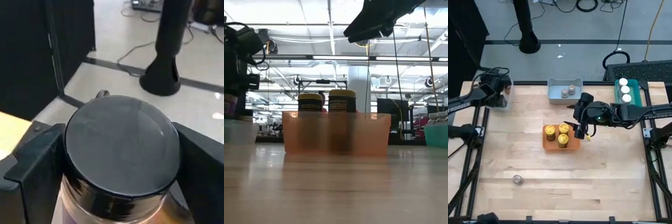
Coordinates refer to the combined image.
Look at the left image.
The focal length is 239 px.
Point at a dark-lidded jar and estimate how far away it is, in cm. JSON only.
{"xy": [121, 145], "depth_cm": 8.8}
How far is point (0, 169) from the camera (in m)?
0.064
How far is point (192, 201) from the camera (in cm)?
8.3
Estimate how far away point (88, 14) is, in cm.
151.0
